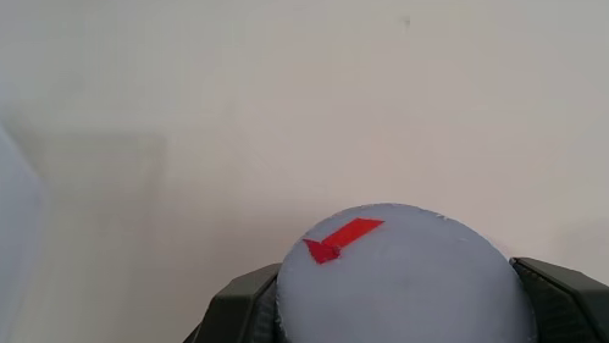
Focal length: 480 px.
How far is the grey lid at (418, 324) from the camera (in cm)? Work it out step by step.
Physical size ≈ 4.5 cm
Edges: (278, 324), (533, 324)
Size in pixels = 533 − 278 = 255 px
Depth = focal length × physical size ÷ size in pixels = 480 × 4.5 ÷ 255 = 8.5 cm
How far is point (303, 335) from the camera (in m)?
0.080
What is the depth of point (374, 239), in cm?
9.5
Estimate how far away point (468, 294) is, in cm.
8.7
